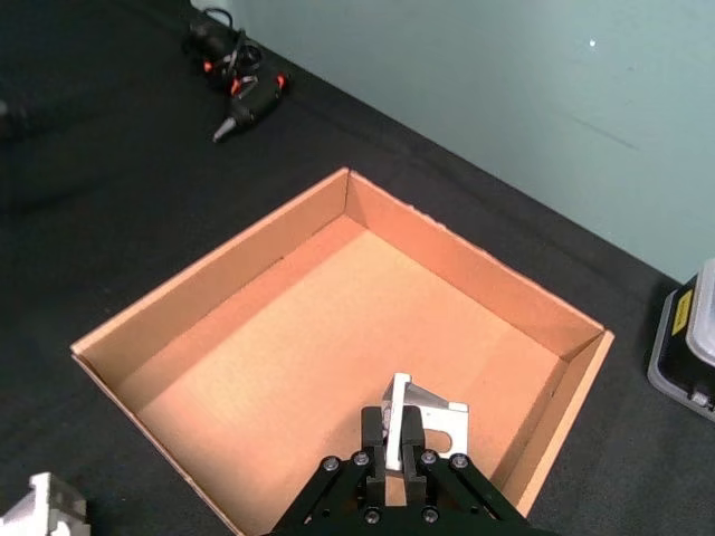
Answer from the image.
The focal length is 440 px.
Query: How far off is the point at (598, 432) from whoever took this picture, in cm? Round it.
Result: ~25 cm
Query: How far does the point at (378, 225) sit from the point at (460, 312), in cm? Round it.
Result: ~9 cm
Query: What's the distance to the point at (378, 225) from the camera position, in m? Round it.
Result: ~0.32 m
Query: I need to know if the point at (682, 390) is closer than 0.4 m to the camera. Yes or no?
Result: Yes
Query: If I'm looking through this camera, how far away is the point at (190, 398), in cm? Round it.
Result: ~23 cm
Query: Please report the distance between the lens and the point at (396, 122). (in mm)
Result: ~430 mm
